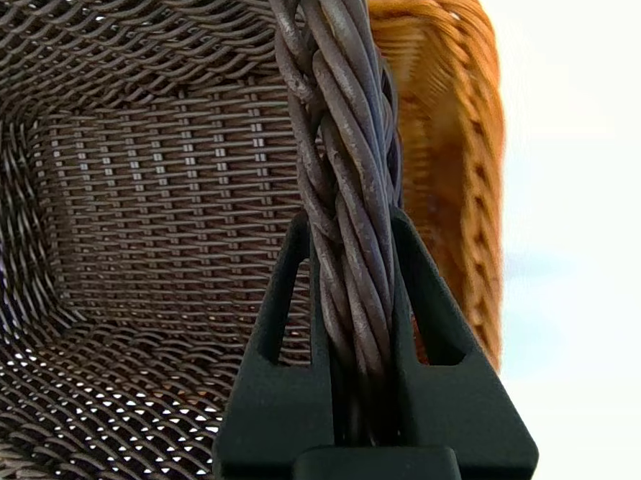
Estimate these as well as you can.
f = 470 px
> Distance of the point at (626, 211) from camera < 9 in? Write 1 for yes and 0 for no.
0
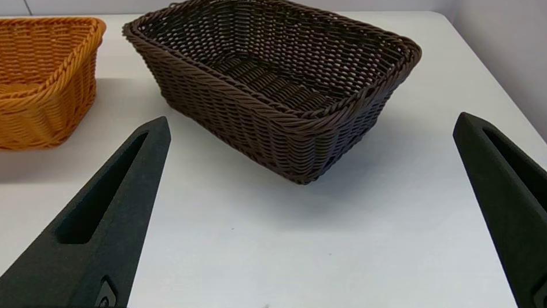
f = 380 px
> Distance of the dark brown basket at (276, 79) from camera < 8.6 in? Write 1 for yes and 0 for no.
0
